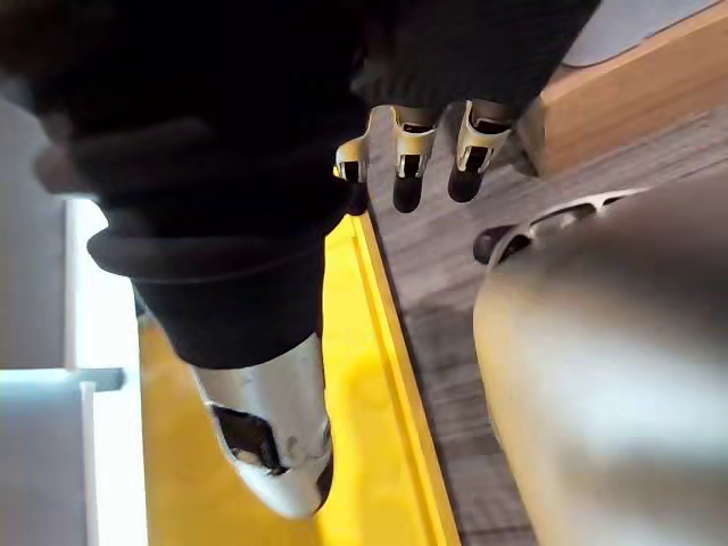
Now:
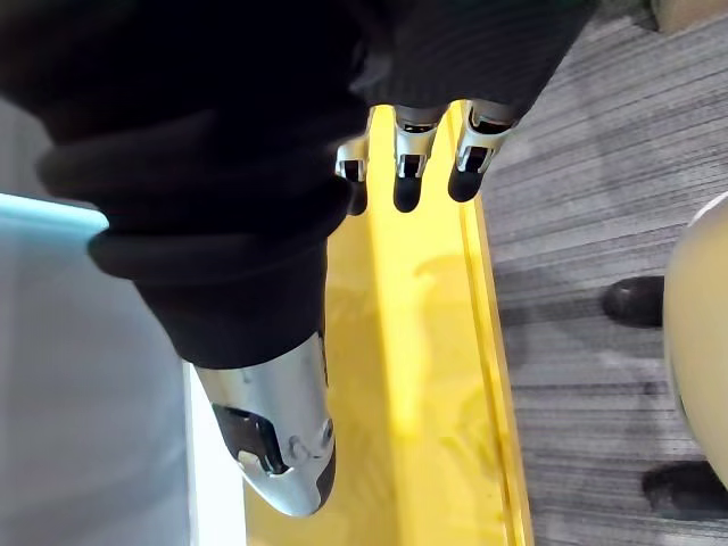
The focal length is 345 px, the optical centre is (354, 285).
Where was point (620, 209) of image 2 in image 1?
hidden
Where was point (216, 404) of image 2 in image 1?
on the gripper
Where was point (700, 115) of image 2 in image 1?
hidden
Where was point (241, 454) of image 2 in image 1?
on the gripper
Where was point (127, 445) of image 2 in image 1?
out of view
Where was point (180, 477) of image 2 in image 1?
out of view
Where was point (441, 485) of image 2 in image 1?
out of view
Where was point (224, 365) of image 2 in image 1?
on the gripper
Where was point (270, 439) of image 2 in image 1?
on the gripper
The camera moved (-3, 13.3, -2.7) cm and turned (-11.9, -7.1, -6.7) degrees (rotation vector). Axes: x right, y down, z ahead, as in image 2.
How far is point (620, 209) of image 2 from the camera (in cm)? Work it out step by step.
In image 1: hidden, so can't triangulate
Depth by eye ~ 53.3 cm
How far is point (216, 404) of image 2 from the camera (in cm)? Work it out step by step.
In image 1: it moves with the camera, so can't triangulate
Depth by eye ~ 6.6 cm
